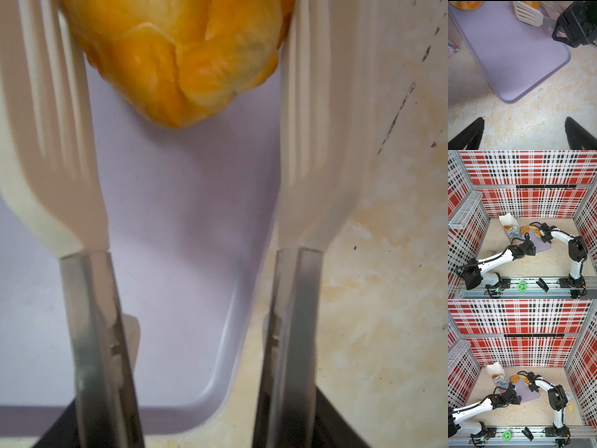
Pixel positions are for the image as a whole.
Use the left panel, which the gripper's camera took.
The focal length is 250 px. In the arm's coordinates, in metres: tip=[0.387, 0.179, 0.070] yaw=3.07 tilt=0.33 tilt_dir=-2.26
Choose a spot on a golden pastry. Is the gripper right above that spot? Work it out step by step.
Golden pastry: pixel (181, 58)
Where the gripper would land: (174, 292)
Error right in the picture ≈ -0.002 m
Error up in the picture ≈ 0.098 m
Picture right, in the arm's axes = (cos(yaw), sin(yaw)) = (cos(3.07), sin(3.07)) = (-0.997, 0.072)
Picture up, in the arm's axes = (-sin(yaw), cos(yaw)) = (-0.072, -0.997)
Move = error right × picture right + error up × picture up = -0.002 × (-0.997, 0.072) + 0.098 × (-0.072, -0.997) = (-0.005, -0.098) m
Target = tip + move = (0.387, 0.179) + (-0.005, -0.098) = (0.382, 0.081) m
Length of the move = √((-0.005)² + (-0.098)²) = 0.098 m
Lined up (within 0.02 m)? 0.098 ≥ 0.02, so no
